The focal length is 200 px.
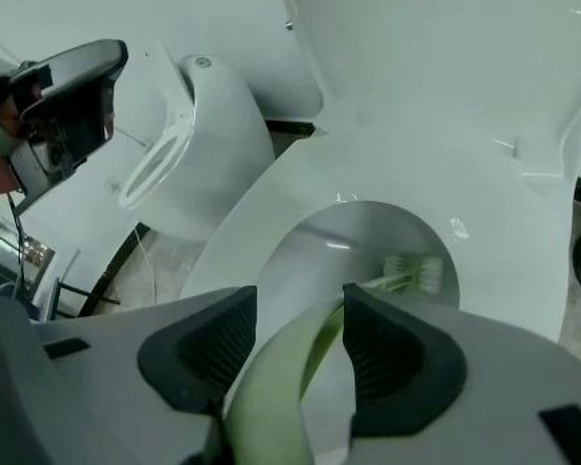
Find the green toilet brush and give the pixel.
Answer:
(275, 422)

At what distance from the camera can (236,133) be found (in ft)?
2.005

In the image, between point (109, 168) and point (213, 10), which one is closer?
point (213, 10)

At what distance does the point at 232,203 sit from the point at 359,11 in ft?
2.310

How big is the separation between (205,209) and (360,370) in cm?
70.4

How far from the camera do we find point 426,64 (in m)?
0.147

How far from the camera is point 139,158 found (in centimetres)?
107.4

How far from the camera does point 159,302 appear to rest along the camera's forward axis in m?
0.941

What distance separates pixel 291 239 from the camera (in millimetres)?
265

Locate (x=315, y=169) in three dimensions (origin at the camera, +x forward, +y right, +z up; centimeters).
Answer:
(24.2, 3.1, 7.8)

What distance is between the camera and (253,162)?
72.6cm

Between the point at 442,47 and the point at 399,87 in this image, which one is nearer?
the point at 442,47

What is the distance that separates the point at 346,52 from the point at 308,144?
5.36 inches

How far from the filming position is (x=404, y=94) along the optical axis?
191 mm

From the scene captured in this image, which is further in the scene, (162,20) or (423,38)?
(162,20)

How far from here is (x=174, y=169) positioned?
21.16 inches

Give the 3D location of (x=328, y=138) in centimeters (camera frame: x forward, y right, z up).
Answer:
(23.4, 4.9, 11.7)

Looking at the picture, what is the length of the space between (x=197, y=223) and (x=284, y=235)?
0.585m
